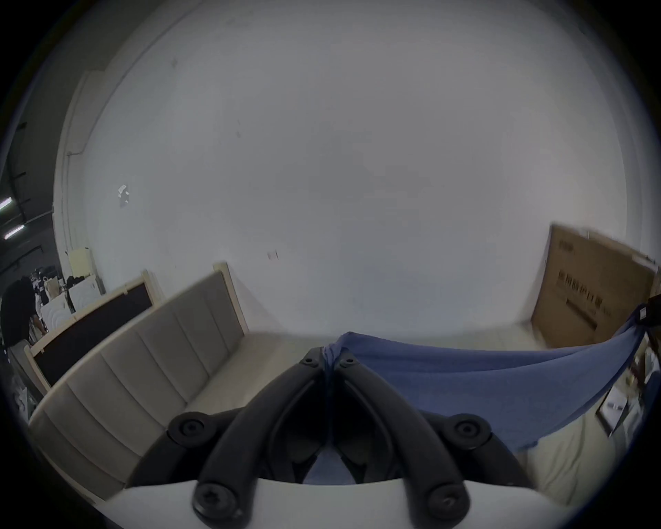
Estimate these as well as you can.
am i right that point (x=278, y=388) is further from camera than point (x=446, y=328)
A: No
B: Yes
A: No
From the camera, how far is point (x=194, y=128)?
A: 45 cm
B: 30 cm
C: 65 cm
C: 65 cm
How far away does point (x=193, y=165) sit from the point where this was shot?
A: 33 cm
B: 71 cm
C: 334 cm
D: 154 cm
B: 71 cm
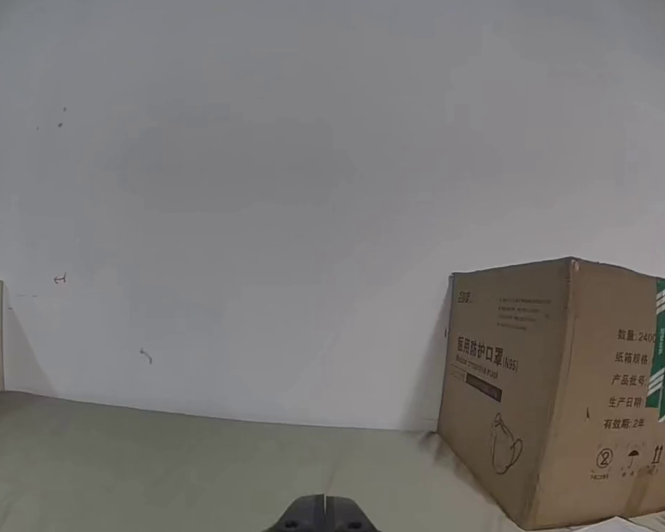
am i right that point (x=32, y=315) is further from camera than point (x=613, y=521)
A: Yes
B: No
A: Yes
From the camera, how far is the large cardboard box seen at (x=589, y=382)?
A: 59 cm
B: 107 cm
C: 32 cm
A: 59 cm
How far away does point (x=173, y=295) sit from the point where this was shot?
A: 63 cm
B: 115 cm
B: 115 cm
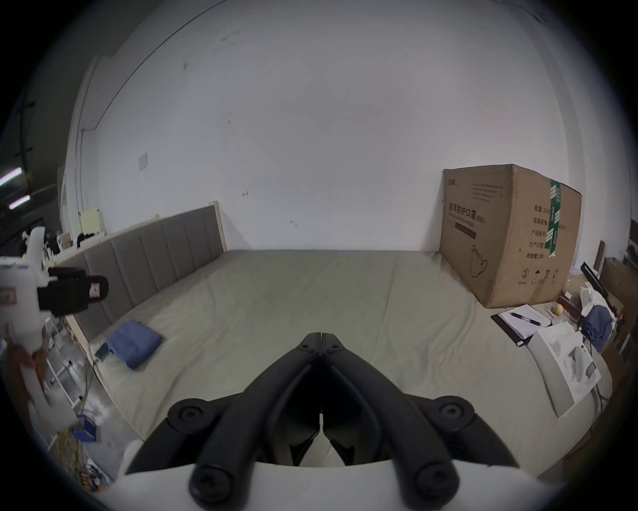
am i right that point (x=357, y=328) is further from camera than point (x=365, y=194)
A: Yes
B: No
B: No
From the camera, how far is point (x=468, y=254)?
A: 66 cm
B: 26 cm
C: 17 cm
D: 42 cm
A: 66 cm
How far away does point (x=224, y=388) sit from the point where this was shot?
A: 33 cm
B: 49 cm
C: 74 cm
D: 22 cm
A: 33 cm
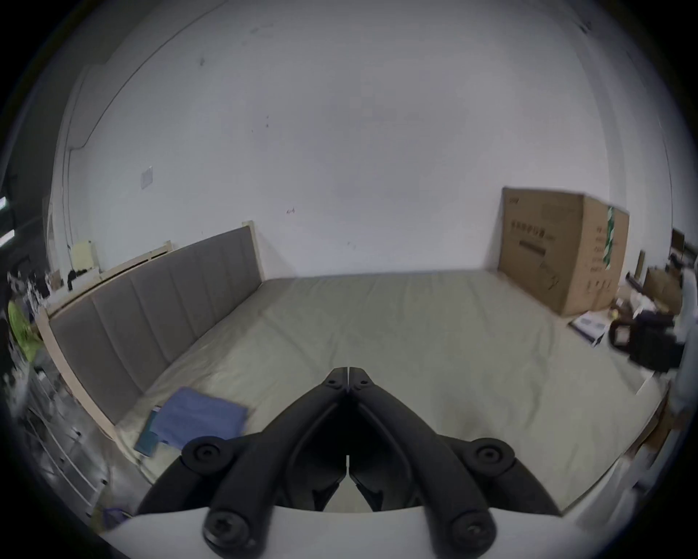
am i right that the folded blue garment seen at (x=197, y=417) is further from camera than point (x=414, y=218)
A: No
B: Yes
A: No
From the camera, how far is point (x=426, y=117)?
A: 182 cm
B: 123 cm
C: 83 cm
C: 83 cm
How far away does point (x=294, y=260) sit from the point where this was shot?
A: 76 cm
B: 47 cm
C: 29 cm
D: 122 cm
D: 122 cm
